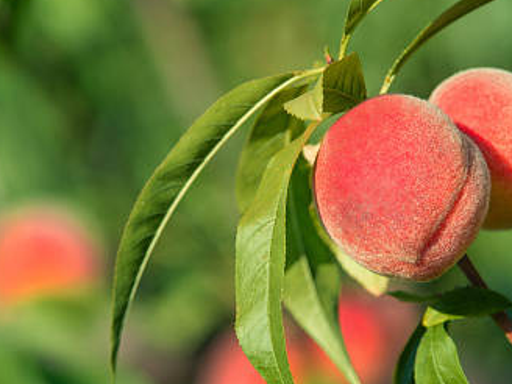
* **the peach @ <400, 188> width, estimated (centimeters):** 6.7
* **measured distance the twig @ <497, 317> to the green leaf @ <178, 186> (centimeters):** 13.2
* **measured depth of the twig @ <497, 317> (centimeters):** 48.5
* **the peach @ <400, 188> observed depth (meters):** 0.449
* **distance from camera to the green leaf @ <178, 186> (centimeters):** 47.2
